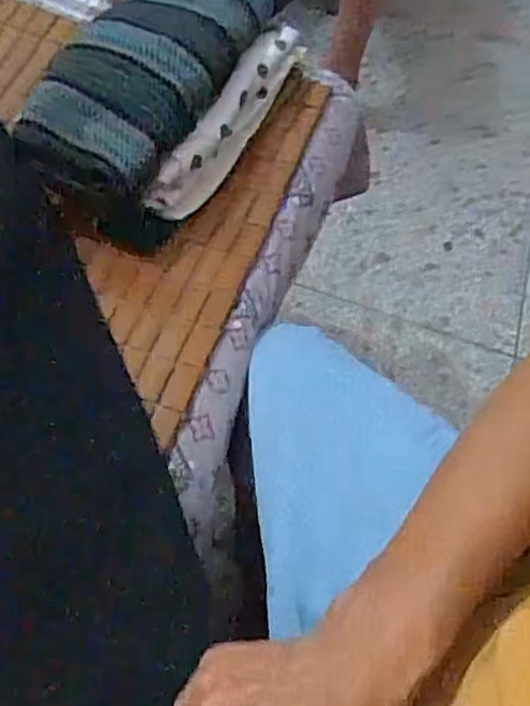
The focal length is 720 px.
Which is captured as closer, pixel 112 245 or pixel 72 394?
pixel 72 394

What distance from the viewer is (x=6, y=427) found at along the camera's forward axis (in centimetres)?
49.5

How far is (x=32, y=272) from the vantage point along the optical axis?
56.0cm

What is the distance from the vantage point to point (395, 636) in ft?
0.970

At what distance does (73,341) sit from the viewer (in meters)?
0.543

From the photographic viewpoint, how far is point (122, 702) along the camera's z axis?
41.6 centimetres

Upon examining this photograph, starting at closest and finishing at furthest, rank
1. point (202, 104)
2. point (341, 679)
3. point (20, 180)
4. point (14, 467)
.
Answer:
point (341, 679), point (14, 467), point (20, 180), point (202, 104)

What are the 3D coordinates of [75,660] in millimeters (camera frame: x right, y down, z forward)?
(-120, 194, 427)

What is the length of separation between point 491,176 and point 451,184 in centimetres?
9.2

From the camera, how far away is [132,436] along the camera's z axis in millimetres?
514

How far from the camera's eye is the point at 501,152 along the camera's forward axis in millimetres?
1532

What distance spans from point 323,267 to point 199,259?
2.205 feet

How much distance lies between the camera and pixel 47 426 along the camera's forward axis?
50.2 cm

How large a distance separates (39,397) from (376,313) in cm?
79.4

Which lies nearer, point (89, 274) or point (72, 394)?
point (72, 394)

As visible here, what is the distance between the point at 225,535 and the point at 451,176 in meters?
1.109

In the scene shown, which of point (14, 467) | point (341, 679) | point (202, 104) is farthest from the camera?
point (202, 104)

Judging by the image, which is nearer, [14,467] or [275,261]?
[14,467]

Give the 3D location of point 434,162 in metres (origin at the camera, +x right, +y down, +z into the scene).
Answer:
(0.315, -0.358, 1.454)

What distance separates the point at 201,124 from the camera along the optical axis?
63.3 cm

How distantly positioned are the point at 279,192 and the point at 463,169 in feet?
2.878

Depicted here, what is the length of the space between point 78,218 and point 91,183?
2.9 cm

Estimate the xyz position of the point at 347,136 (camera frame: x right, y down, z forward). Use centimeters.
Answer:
(8.0, -21.8, 77.0)
